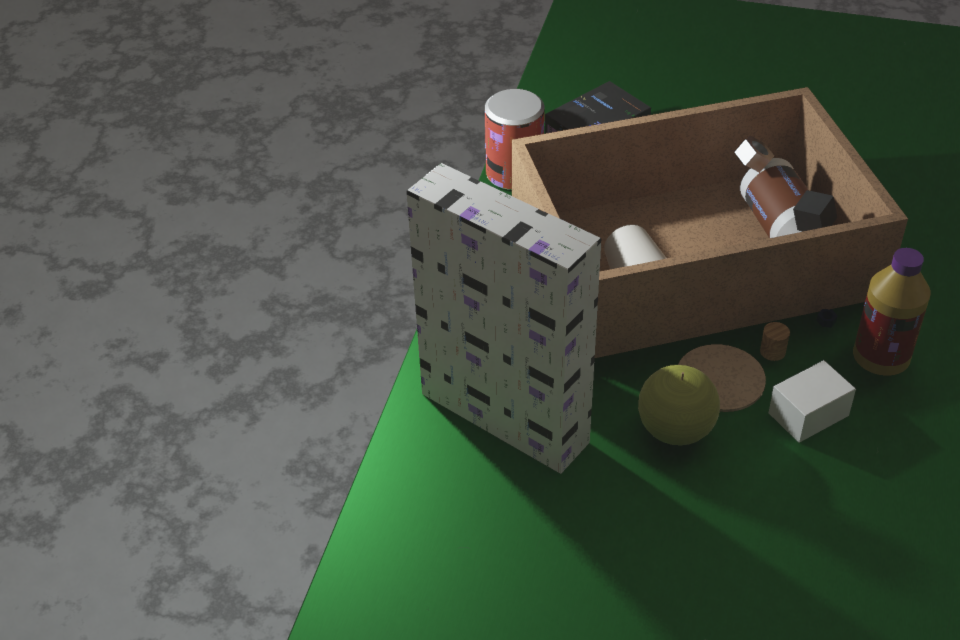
whats closer to the camera the surface at (167, 473) or the box seen at (505, 313)
(A) the box seen at (505, 313) (B) the surface at (167, 473)
-> (A) the box seen at (505, 313)
Report the depth value at the block seen at (811, 401).
(A) 0.84 m (B) 1.38 m
-> (B) 1.38 m
How far apart, point to point, are the box seen at (505, 313) and the bottle seen at (892, 315)?
(A) 0.43 m (B) 0.27 m
-> (A) 0.43 m
How far off is the bottle seen at (892, 315) from whoever took this picture?
(A) 2.56 m (B) 1.40 m
-> (B) 1.40 m
Tell me the distance from the viewpoint to the cube seen at (814, 211).
(A) 2.65 m (B) 4.70 m (C) 0.85 m (D) 1.50 m
-> (D) 1.50 m
Work out which of the surface at (553, 286) and the surface at (707, 196) is closer to the camera.
(A) the surface at (707, 196) (B) the surface at (553, 286)
-> (B) the surface at (553, 286)
Figure out whether the surface at (417, 113) or the surface at (497, 423) is nearer the camera.
(A) the surface at (497, 423) (B) the surface at (417, 113)
-> (A) the surface at (497, 423)
Find the depth of the surface at (691, 191).
(A) 1.69 m (B) 0.43 m (C) 0.67 m (D) 1.07 m
-> (A) 1.69 m
